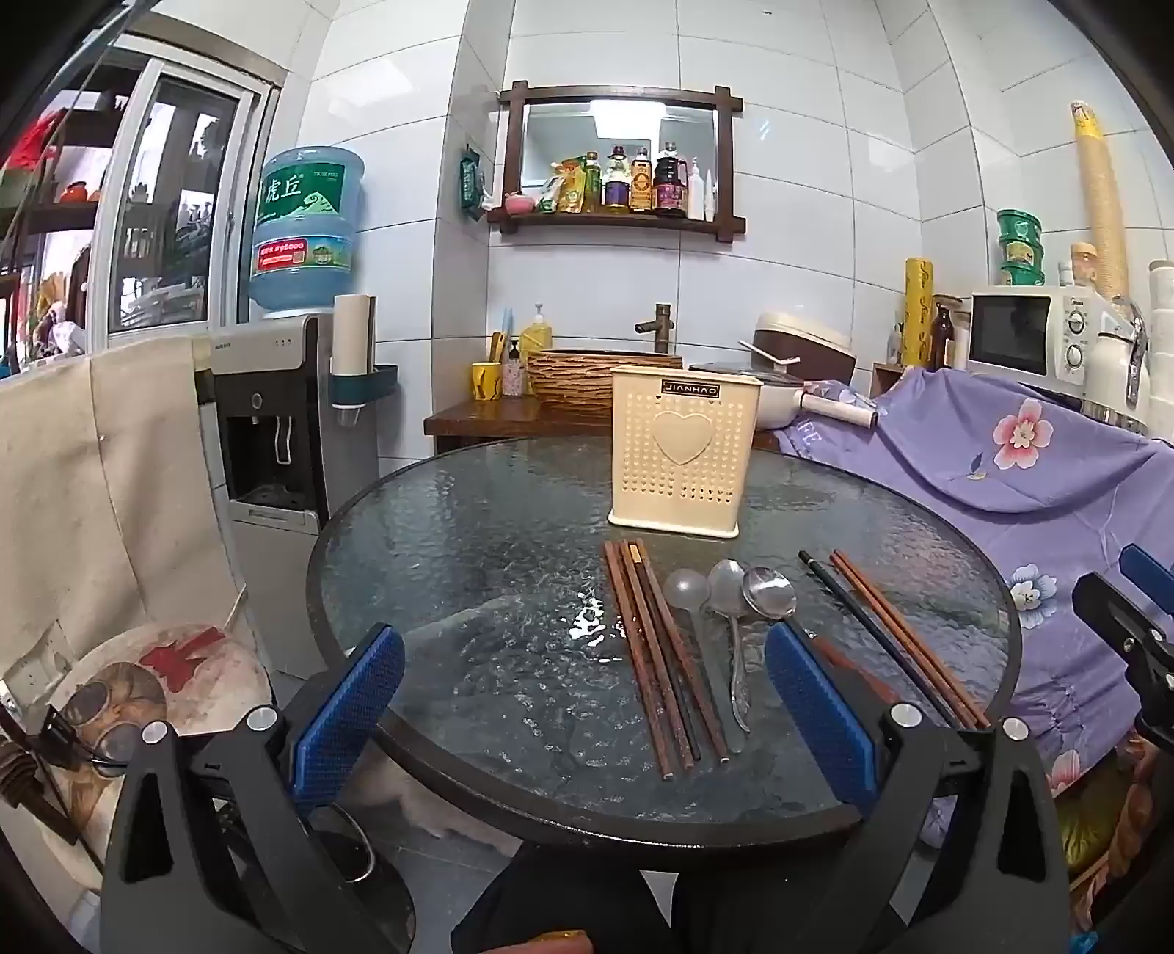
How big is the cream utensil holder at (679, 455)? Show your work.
Real size: about 13.2 cm
Edges: (613, 446), (749, 458)
Size in pixels = sqrt((749 - 613)^2 + (458 - 446)^2) = 137 px
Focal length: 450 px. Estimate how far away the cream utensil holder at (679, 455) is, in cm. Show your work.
Distance from the camera = focal length * real size / size in pixels = 450 * 13.2 / 137 = 43.4 cm
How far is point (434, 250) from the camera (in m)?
0.908
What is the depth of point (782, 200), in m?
1.115
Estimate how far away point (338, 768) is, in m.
0.068
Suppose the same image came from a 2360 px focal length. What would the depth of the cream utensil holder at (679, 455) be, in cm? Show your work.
Distance from the camera = focal length * real size / size in pixels = 2360 * 13.2 / 137 = 227.4 cm
